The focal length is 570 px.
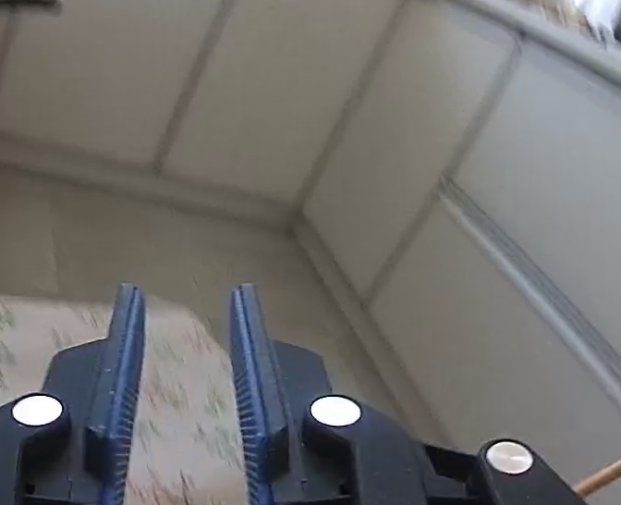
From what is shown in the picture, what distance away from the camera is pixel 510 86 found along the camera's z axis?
97.2 centimetres

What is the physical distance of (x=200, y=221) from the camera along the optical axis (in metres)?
1.359

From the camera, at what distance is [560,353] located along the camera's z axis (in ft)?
2.724

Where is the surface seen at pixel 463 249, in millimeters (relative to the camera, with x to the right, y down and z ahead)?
(283, 0, 1028)

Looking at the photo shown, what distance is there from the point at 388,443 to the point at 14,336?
46.9cm

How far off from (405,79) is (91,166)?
73.0cm

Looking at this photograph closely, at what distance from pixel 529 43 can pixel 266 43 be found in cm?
55.8

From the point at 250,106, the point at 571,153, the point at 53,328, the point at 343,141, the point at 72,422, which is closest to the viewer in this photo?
the point at 72,422

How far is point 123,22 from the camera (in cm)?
101.0

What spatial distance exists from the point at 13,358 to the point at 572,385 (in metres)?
0.760

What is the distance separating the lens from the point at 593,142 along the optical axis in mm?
825

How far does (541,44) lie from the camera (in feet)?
3.007

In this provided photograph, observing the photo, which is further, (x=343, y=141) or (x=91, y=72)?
(x=343, y=141)

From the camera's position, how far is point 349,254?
1.301 metres

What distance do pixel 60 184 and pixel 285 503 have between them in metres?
1.246

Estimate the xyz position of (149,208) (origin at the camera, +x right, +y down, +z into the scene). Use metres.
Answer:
(-0.374, -0.100, 1.288)

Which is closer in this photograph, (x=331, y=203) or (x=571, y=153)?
(x=571, y=153)

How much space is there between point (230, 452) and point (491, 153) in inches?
28.96

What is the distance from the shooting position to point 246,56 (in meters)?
1.169

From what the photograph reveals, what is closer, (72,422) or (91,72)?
(72,422)

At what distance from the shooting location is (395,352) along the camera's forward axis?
1131mm

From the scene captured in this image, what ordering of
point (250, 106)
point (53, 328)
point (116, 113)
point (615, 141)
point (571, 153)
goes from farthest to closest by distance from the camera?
1. point (250, 106)
2. point (116, 113)
3. point (571, 153)
4. point (615, 141)
5. point (53, 328)

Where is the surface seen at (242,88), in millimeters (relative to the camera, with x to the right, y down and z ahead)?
(-145, -360, 1213)
